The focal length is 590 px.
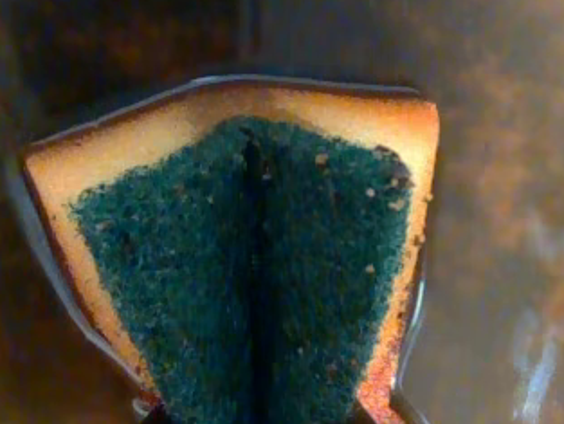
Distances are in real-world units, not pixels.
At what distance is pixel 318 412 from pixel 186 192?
0.033 meters

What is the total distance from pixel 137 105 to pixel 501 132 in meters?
0.061

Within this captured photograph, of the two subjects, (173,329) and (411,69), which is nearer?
(173,329)

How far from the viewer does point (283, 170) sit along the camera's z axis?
0.076 metres

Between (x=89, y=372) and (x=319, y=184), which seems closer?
(x=319, y=184)

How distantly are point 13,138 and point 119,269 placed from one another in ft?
0.091

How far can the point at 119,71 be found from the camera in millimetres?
84

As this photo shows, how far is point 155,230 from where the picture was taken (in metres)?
0.073

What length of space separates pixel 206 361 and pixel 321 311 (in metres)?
0.016

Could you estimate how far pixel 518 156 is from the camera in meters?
0.104

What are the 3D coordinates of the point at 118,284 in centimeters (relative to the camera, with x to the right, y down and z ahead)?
(-2.1, 0.9, 7.4)

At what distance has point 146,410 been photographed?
0.097 meters

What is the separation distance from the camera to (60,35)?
8.1 centimetres

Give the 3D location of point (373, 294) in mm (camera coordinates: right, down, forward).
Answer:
(12, 11, 76)

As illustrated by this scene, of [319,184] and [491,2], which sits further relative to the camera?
[491,2]

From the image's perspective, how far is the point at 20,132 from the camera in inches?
3.27

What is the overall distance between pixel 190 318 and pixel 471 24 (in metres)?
0.065

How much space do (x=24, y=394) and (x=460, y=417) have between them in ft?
0.266

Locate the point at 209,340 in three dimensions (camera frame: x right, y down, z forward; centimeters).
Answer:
(-0.9, 1.6, 7.5)

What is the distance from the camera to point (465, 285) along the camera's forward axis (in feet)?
0.357

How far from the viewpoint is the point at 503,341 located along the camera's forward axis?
0.114 metres
